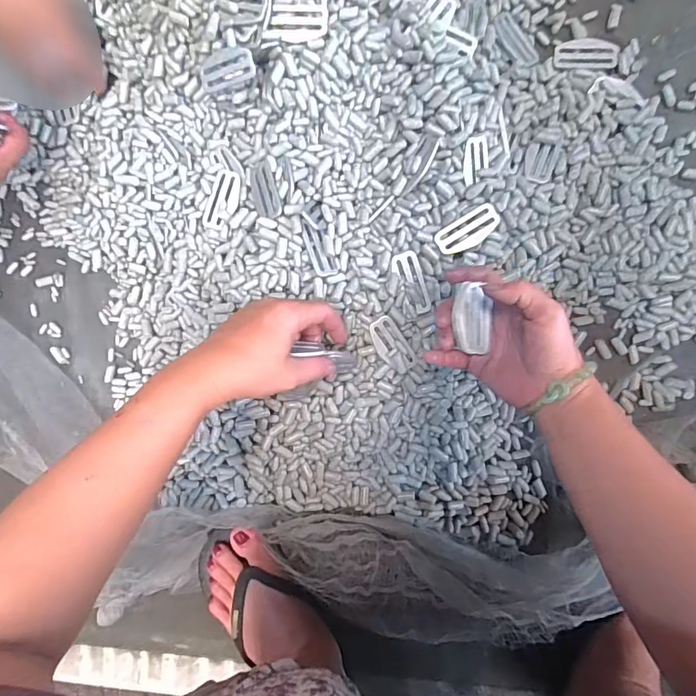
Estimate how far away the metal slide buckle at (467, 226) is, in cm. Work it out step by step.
Endpoints: (439, 249), (498, 213)
Real span ≈ 6.4 cm
Span in the image = √((498 - 439)² + (249 - 213)²) = 69 px
Focal length ≈ 440 px
Distance from the camera = focal length · real span / span in the image = 440 · 6.4 / 69 = 40.8 cm
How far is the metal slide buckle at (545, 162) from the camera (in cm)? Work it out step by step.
Endpoints: (541, 144), (541, 183)
Real span ≈ 3.8 cm
Span in the image = 183 - 144 = 39 px
Distance from the camera = focal length · real span / span in the image = 440 · 3.8 / 39 = 42.9 cm
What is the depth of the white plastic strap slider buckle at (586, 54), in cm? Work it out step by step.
Endpoints: (553, 53), (618, 54)
Real span ≈ 6.4 cm
Span in the image = √((618 - 553)² + (54 - 53)²) = 65 px
Distance from the camera = focal length · real span / span in the image = 440 · 6.4 / 65 = 43.3 cm
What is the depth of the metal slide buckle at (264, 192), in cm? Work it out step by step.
Endpoints: (258, 163), (273, 219)
Real span ≈ 5.4 cm
Span in the image = √((273 - 258)² + (219 - 163)²) = 58 px
Distance from the camera = focal length · real span / span in the image = 440 · 5.4 / 58 = 41.0 cm
